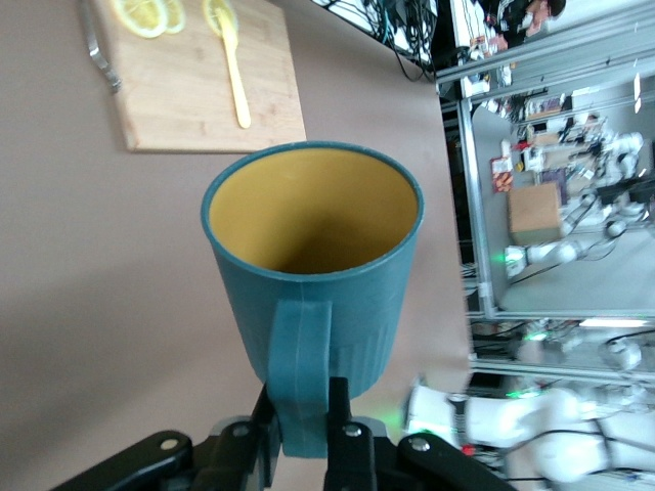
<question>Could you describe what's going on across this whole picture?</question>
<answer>A black gripper is at the handle of a blue mug with a yellow inside, above a plain tabletop. A wooden board with lemon slices and a light-coloured utensil sits near the top left. On the right, the background shows metal framing, white robot arms, cables and a cardboard box.</answer>
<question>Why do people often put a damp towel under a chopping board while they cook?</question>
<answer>It keeps the board from sliding around while they cut.</answer>
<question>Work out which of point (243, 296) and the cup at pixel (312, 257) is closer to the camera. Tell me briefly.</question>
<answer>point (243, 296)</answer>
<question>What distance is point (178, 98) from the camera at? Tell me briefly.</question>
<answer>Approximately 472 mm.</answer>
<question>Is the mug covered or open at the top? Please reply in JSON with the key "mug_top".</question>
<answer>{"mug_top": "open"}</answer>
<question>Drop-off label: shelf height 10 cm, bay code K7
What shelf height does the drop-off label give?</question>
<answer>The label gives a shelf height of 10 cm.</answer>
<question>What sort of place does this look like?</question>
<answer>A robotics lab or workshop</answer>
